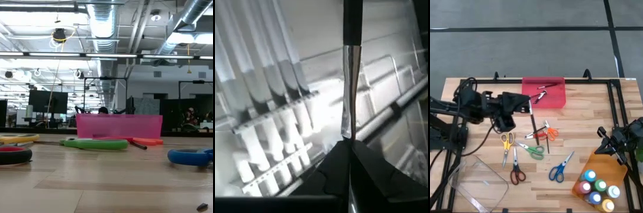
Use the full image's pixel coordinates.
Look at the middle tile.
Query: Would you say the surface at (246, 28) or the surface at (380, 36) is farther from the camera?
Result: Probably the surface at (380, 36).
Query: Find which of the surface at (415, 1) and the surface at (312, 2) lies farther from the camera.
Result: The surface at (415, 1), it's more distant.
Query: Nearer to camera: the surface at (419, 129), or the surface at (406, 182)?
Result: The surface at (406, 182).
